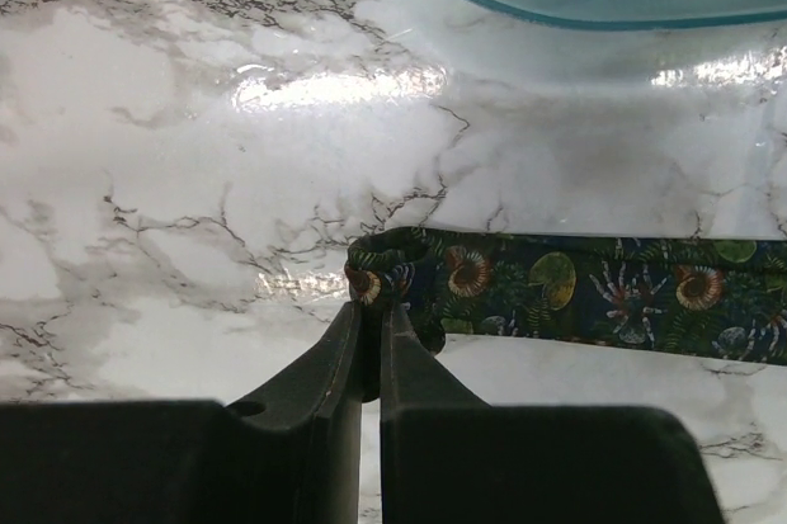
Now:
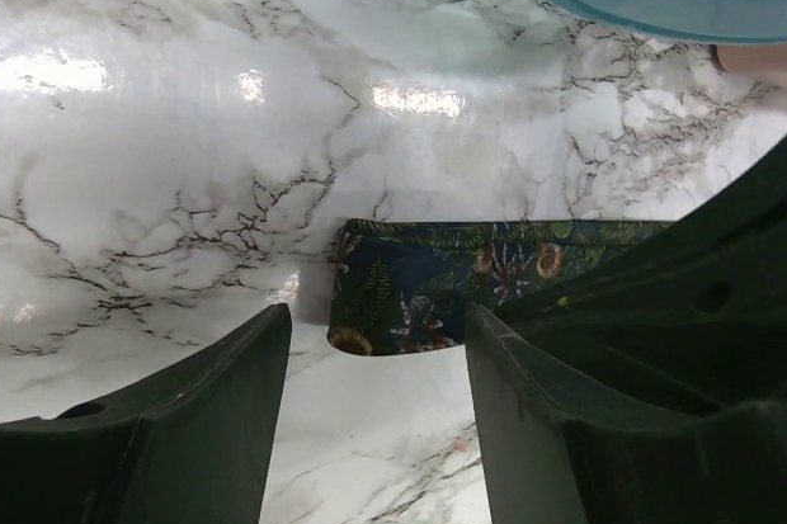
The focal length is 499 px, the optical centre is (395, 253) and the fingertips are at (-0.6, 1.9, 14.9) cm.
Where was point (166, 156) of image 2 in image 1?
[307, 180]
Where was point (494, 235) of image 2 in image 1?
[619, 252]
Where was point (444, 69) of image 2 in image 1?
[572, 78]
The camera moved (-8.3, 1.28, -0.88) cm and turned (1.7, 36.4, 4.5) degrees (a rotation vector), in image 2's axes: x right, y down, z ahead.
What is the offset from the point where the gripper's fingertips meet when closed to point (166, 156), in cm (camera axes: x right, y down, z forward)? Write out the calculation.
Same point in image 1: (307, 180)
Lens distortion: small
Without the rotation = (307, 180) rotated by (-1.7, -36.4, -4.5) degrees = (-136, 194)
Disparity in x = -136 - 166 = -302 px
Pixels from centre = -136 - 395 = -531 px
Depth = (focal length * move right - pixels from centre * move ahead) / disparity = (499 * (-8.3) - (-531) * (-0.88)) / (-302) = (-4141.7 - 467.28) / (-302) = -4608.98 / (-302) = 15.3 cm
Right of the camera = (x - centre x) * depth / focal length = (166 - 395) * 15.3 / 499 = -7.0 cm
Down from the camera = (y - centre y) * depth / focal length = (156 - 253) * 15.3 / 499 = -3.0 cm
Offset = (right, down, depth) - fingertips = (-7.0, -3.0, 15.3) - (-0.6, 1.9, 14.9) = (-6.4, -4.9, 0.4) cm
Between the fingers? no
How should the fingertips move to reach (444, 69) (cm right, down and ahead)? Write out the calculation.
Same point in image 1: (572, 78)
Lens distortion: small
Without the rotation = (572, 78) rotated by (-1.7, -36.4, -4.5) degrees = (230, 96)
Disparity in x = 230 - 444 = -214 px
Pixels from centre = 230 - 395 = -165 px
Depth = (focal length * move right - pixels from centre * move ahead) / disparity = (499 * (-8.3) - (-165) * (-0.88)) / (-214) = (-4141.7 - 145.2) / (-214) = -4286.9 / (-214) = 20.0 cm
Right of the camera = (x - centre x) * depth / focal length = (444 - 395) * 20.0 / 499 = 2.0 cm
Down from the camera = (y - centre y) * depth / focal length = (69 - 253) * 20.0 / 499 = -7.4 cm
Offset = (right, down, depth) - fingertips = (2.0, -7.4, 20.0) - (-0.6, 1.9, 14.9) = (2.6, -9.3, 5.1) cm
Between the fingers? no
